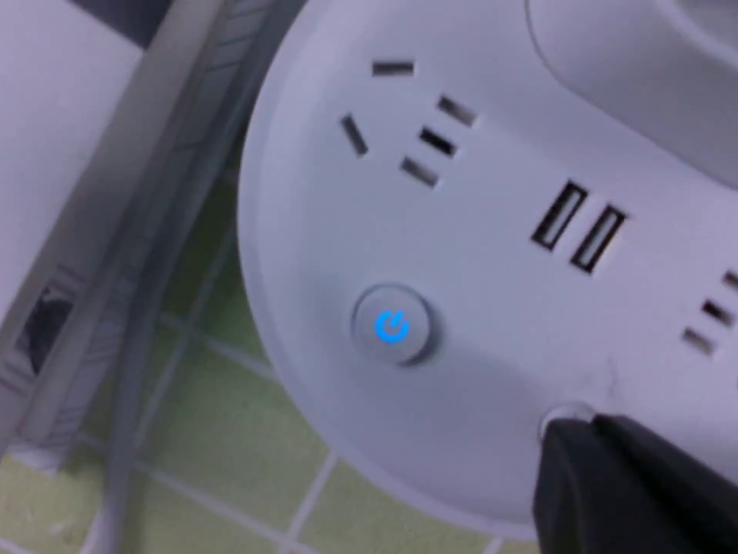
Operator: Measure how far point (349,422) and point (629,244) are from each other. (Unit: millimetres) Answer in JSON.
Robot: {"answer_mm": 65}
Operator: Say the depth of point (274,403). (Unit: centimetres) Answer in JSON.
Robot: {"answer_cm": 17.6}
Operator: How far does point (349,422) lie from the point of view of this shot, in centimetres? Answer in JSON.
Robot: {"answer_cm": 14.6}
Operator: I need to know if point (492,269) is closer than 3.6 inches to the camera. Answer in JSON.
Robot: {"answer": false}
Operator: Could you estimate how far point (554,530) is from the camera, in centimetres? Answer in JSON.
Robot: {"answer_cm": 9.2}
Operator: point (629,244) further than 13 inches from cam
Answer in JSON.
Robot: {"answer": false}
